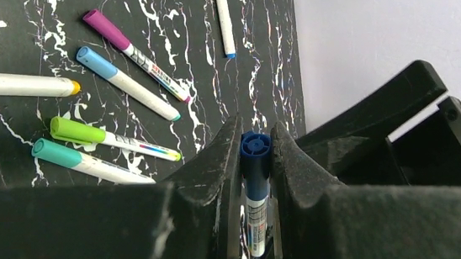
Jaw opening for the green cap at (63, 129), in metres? 0.015 metres or so.
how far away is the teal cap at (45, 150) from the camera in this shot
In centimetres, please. 21.4 centimetres.
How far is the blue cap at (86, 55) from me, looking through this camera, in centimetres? Around 24.1 centimetres.
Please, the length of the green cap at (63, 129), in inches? I'd put the green cap at (63, 129) at 1.6 inches.
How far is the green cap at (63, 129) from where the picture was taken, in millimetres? Maybe 224 millimetres.
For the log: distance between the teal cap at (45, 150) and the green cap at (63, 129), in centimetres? Around 1.7 centimetres.
